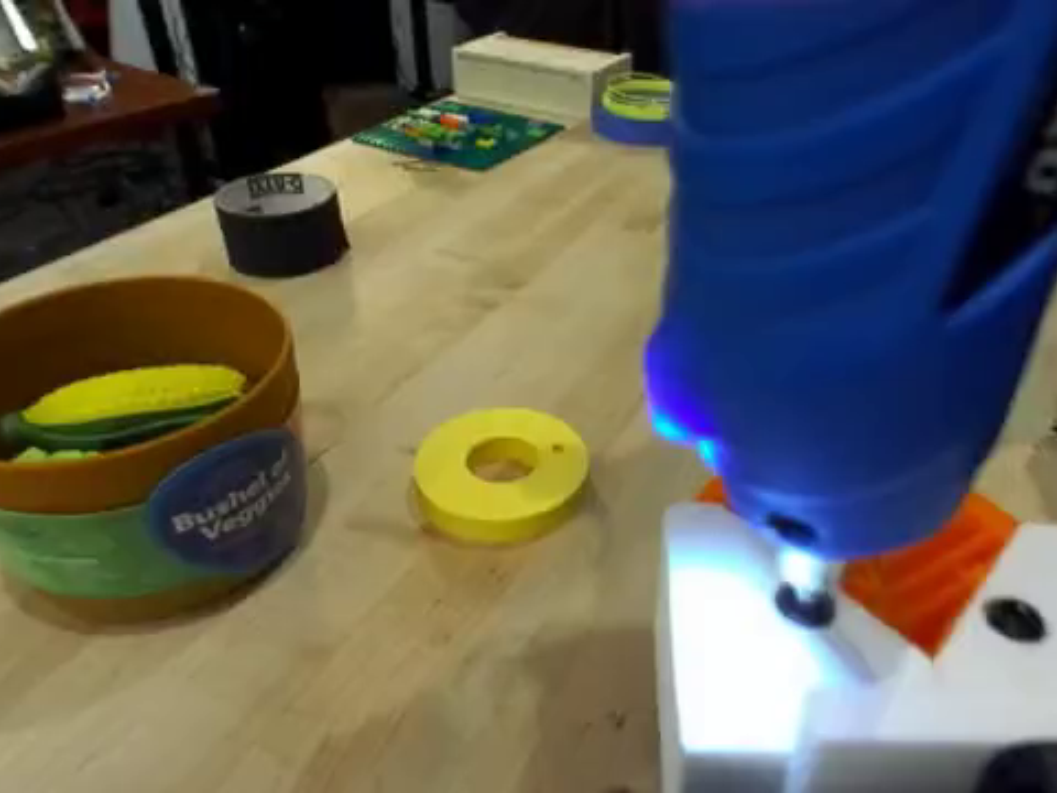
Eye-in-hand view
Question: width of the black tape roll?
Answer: I'd estimate 3.2 inches.

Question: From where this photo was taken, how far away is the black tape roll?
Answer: Around 23.2 inches.

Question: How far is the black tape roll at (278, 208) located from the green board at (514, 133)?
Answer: I'd say 12.9 inches.

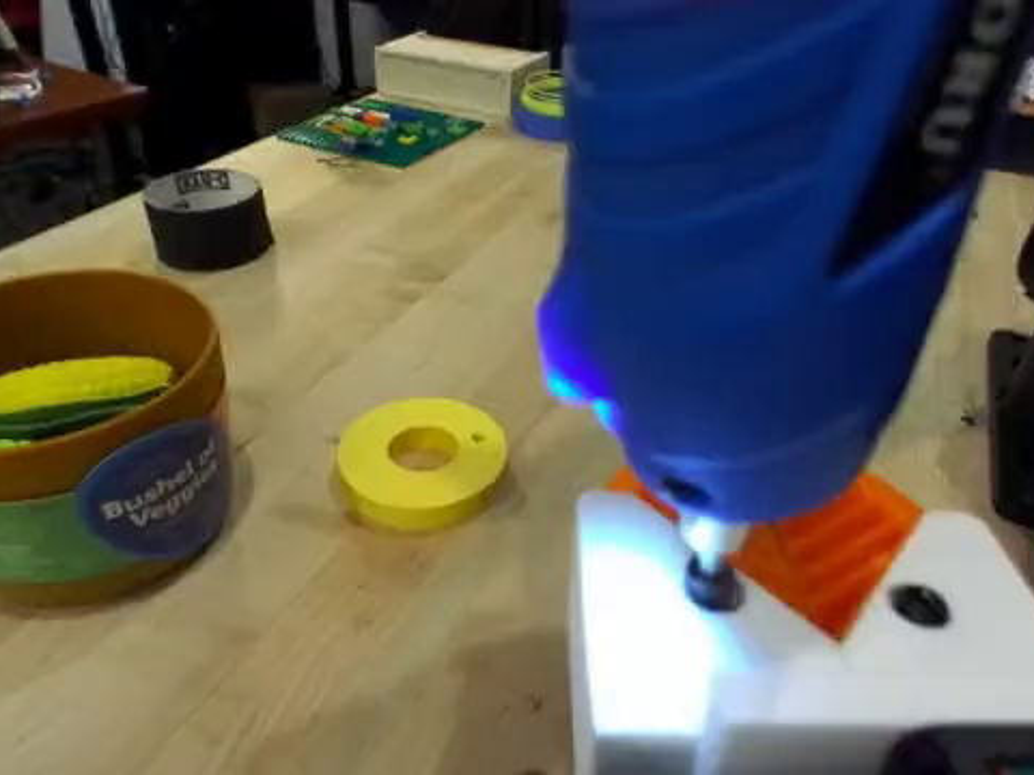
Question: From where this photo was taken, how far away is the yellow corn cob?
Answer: Around 13.7 inches.

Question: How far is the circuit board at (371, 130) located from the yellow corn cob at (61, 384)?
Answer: I'd say 22.2 inches.

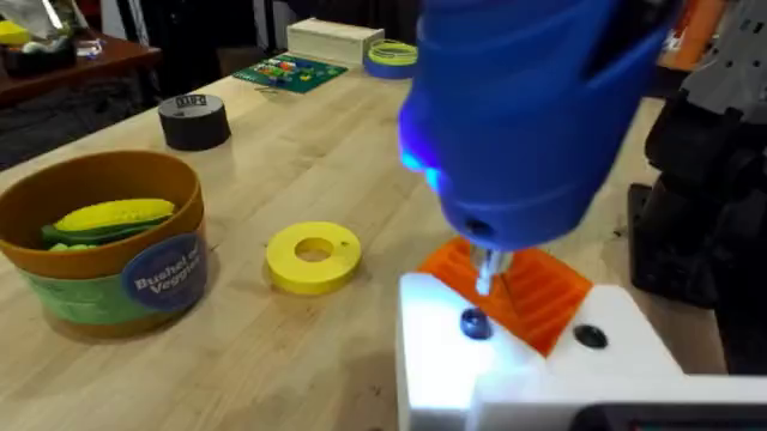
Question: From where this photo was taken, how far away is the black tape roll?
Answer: Around 22.9 inches.

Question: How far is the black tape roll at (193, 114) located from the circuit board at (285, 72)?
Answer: I'd say 11.8 inches.

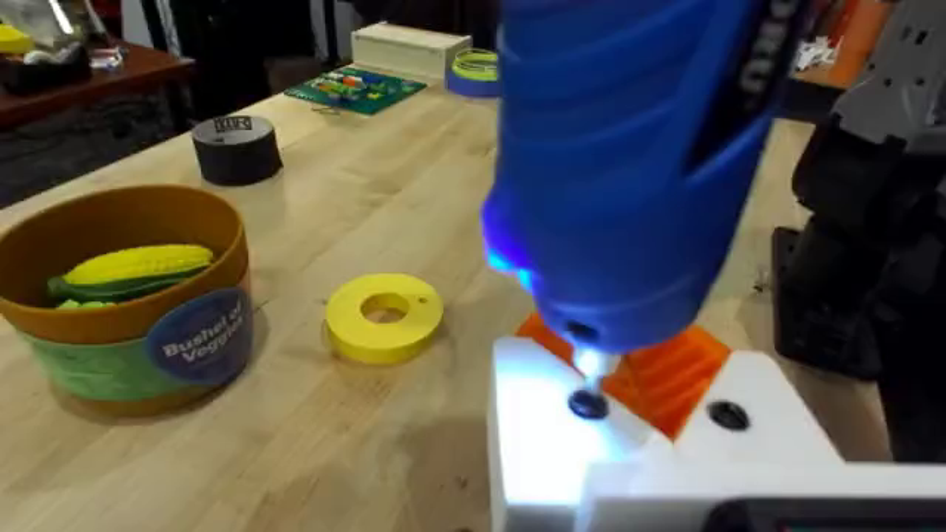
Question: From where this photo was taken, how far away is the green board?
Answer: Around 33.4 inches.

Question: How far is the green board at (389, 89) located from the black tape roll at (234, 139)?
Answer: I'd say 12.9 inches.

